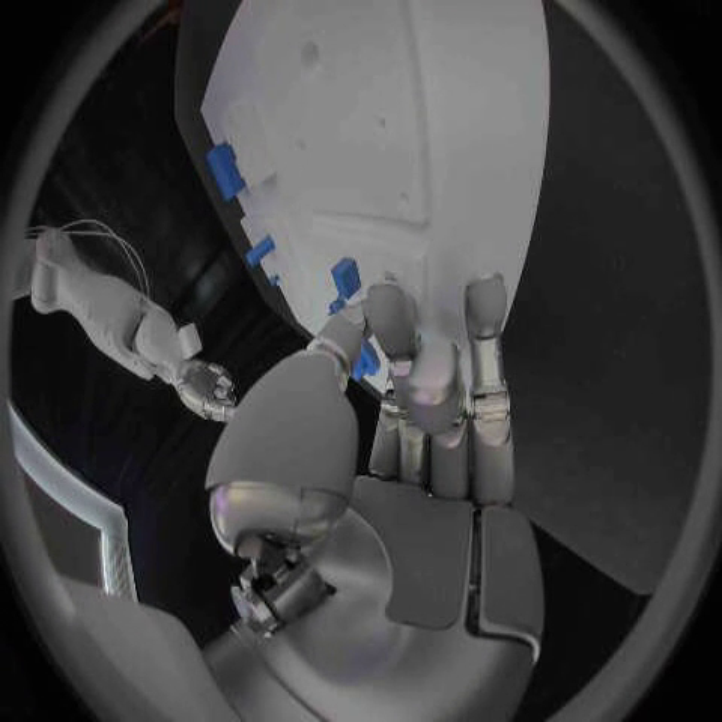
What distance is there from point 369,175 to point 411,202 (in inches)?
1.15

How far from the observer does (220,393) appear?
13.40 inches

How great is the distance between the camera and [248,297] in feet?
3.770

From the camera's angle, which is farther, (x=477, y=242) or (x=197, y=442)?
(x=197, y=442)

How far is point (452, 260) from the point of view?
0.109 m

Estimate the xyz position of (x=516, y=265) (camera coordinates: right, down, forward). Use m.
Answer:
(0.076, -0.039, 0.084)

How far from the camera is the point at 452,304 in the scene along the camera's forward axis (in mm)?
128

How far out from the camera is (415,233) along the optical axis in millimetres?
114

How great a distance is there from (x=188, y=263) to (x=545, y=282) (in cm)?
125.6

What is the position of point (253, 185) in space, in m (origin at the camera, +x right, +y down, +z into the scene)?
(-0.109, -0.137, 0.155)

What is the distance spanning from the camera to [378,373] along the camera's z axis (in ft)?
0.931

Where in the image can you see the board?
(436, 136)

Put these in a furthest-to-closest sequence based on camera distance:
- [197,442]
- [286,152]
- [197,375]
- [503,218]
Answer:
[197,442], [197,375], [286,152], [503,218]

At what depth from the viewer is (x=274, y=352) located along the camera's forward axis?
40.42 inches

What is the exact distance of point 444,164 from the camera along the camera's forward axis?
0.077m

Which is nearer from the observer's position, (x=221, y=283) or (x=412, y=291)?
(x=412, y=291)

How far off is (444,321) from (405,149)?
0.094 meters

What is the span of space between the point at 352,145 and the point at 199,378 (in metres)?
0.399
